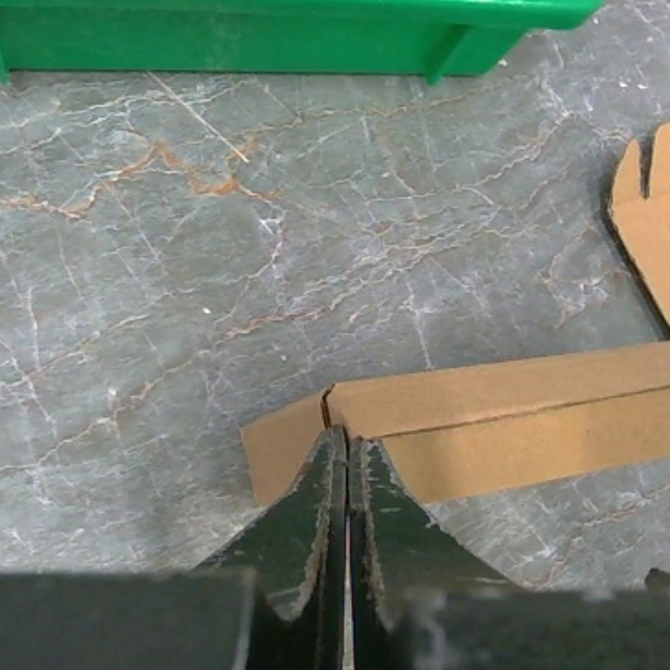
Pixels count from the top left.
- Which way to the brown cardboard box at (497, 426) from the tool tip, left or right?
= right
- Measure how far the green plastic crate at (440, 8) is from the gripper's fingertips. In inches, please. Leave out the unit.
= 5.9
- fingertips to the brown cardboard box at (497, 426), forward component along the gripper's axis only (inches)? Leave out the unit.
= 0.5
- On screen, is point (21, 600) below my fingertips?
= yes
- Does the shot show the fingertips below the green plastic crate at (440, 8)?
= yes
